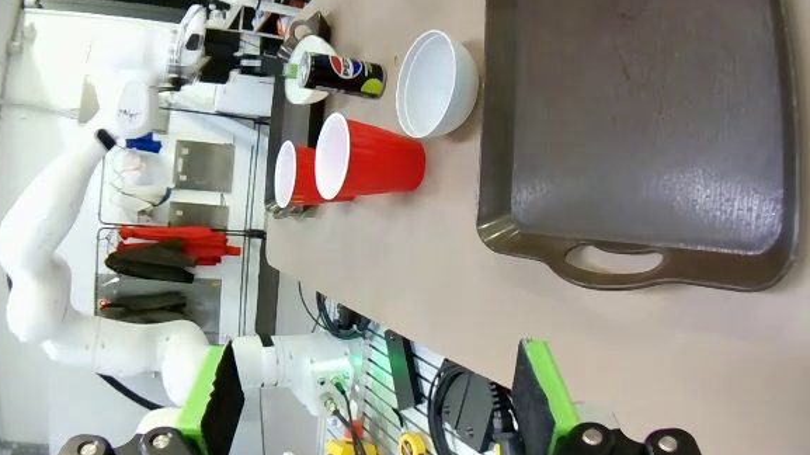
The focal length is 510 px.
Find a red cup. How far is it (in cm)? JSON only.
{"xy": [362, 159], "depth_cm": 54.0}
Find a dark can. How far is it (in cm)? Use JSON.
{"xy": [324, 72], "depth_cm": 65.4}
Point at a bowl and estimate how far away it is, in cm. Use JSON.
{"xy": [437, 61], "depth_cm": 54.4}
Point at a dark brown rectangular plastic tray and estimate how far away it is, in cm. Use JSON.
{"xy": [639, 120], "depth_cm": 32.3}
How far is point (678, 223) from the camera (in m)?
0.291
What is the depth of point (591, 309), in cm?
35.7
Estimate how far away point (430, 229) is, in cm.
57.4
